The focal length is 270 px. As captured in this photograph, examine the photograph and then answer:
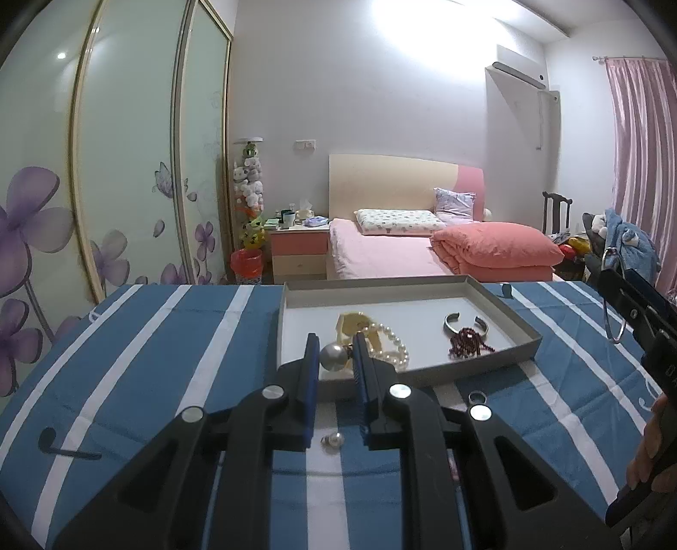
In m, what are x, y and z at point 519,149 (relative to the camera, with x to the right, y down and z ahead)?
(1.923, -1.328, 2.082)

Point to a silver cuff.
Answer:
(465, 326)

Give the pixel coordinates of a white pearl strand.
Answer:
[390, 347]

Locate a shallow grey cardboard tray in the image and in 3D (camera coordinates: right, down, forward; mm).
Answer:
(427, 374), at (86, 96, 235)

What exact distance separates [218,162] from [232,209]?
44.1 cm

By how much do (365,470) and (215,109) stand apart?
2248 mm

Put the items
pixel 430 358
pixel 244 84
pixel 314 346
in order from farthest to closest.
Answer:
pixel 244 84 → pixel 430 358 → pixel 314 346

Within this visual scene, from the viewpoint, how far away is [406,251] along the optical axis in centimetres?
154.6

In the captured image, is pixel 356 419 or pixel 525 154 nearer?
pixel 356 419

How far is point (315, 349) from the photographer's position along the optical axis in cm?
10.9

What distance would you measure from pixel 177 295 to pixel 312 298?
0.832 ft

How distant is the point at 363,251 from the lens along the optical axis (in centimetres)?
152.9

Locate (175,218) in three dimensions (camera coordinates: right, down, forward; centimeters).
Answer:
(-92.6, -32.3, 127.3)

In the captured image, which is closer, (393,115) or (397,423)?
(397,423)

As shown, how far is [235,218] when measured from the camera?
7.016ft

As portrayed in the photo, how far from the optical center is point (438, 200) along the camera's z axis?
2.101m

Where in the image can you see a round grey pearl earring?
[332,357]

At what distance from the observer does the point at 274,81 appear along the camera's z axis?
5.727 ft

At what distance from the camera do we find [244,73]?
5.514 ft

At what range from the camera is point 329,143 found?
2008 millimetres

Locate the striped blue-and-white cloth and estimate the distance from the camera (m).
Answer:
(134, 362), 0.248 m
